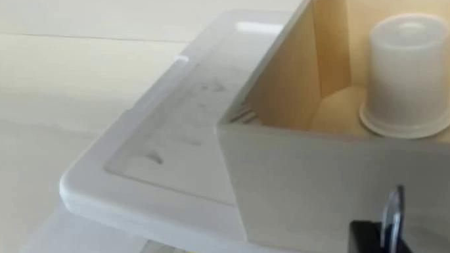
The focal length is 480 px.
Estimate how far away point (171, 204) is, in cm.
24.1
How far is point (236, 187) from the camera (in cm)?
19.1
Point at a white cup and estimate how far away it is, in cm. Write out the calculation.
Location: (406, 110)
Edge pixels: (368, 76), (449, 76)
Span in the image = 449 - 368 = 81 px
True span ≈ 3.9 cm
Distance from the camera = focal length * true span / span in the image = 480 * 3.9 / 81 = 23.1 cm
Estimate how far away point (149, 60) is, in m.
0.583
